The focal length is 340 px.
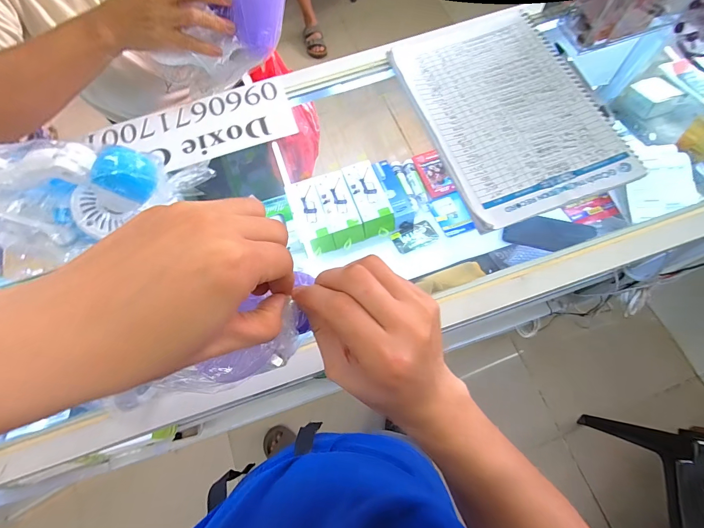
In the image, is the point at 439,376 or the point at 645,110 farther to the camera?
the point at 645,110

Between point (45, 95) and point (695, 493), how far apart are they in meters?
1.548

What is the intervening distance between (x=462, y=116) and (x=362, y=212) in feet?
0.851

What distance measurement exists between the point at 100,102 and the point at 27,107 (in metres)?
0.168

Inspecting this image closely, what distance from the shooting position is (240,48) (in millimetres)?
462

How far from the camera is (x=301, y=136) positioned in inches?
24.55

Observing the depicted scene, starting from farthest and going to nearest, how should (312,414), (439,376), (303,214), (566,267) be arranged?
1. (312,414)
2. (566,267)
3. (303,214)
4. (439,376)

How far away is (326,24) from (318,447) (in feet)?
7.613

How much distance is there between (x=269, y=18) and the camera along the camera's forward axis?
45.9 centimetres

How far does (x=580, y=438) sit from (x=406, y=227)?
3.882 ft

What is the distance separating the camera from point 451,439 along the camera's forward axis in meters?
0.245

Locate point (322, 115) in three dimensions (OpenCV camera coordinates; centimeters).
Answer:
(-6.3, -31.3, 72.4)

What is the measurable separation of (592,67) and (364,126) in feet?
1.676

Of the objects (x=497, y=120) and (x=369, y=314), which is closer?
(x=369, y=314)

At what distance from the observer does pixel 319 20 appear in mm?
2073

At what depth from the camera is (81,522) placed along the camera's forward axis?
1.268 m

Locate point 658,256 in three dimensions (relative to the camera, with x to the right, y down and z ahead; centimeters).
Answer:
(70.3, -1.6, 78.1)

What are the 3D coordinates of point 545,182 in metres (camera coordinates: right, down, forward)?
(0.229, -0.096, 0.404)

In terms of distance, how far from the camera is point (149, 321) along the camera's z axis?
0.465 feet

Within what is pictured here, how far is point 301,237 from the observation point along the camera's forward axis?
648 millimetres

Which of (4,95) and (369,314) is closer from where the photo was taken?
(369,314)

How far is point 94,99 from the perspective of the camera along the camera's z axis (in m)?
0.557

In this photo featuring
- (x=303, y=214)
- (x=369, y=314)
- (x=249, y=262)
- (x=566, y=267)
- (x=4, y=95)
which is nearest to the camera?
(x=249, y=262)
